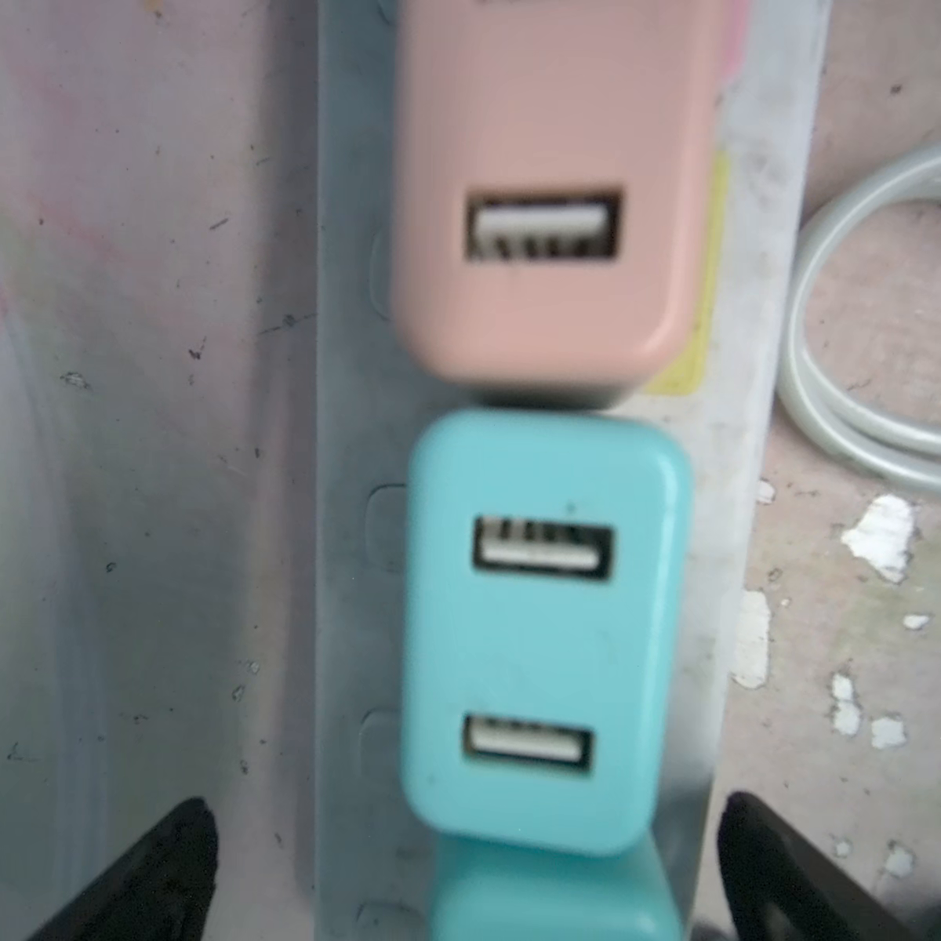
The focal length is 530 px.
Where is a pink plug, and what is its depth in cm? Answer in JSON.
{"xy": [554, 203], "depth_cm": 4.2}
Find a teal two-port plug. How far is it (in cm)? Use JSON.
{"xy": [542, 626], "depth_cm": 4.8}
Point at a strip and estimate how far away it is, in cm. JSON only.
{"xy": [349, 408], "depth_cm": 9.4}
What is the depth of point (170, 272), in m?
0.13
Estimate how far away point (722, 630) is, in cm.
9.1
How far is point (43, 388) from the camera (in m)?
0.14
